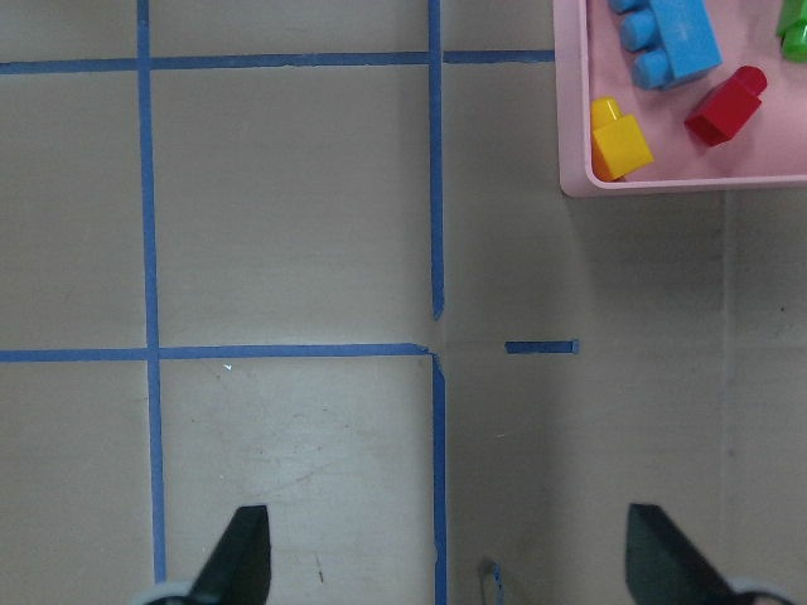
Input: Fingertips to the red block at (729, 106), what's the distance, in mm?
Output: 423 millimetres.
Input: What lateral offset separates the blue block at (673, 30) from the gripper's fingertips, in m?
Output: Right 0.187 metres.
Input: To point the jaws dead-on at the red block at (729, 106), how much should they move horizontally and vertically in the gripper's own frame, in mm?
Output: Right 231 millimetres; up 175 millimetres.
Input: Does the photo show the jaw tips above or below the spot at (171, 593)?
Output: Above.
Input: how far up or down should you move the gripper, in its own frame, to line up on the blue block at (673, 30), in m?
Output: Up 0.232 metres.
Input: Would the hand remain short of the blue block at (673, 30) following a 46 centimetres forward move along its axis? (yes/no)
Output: No.
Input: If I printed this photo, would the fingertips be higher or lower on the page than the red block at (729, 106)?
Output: Lower.
